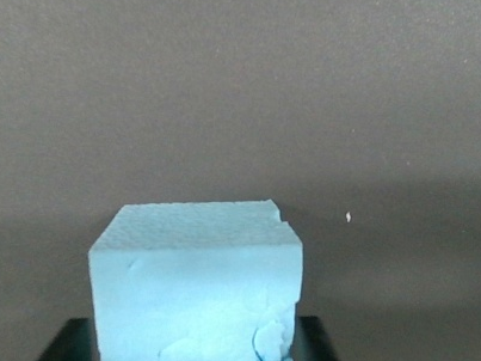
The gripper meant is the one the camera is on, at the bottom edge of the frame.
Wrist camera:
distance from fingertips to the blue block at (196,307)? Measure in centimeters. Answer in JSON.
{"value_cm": 4.1}
